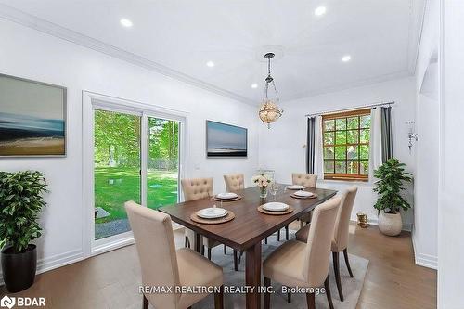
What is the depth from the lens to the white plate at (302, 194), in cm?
266.4
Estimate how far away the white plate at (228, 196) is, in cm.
259.8
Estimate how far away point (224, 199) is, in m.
2.547
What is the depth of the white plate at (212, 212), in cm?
179.5
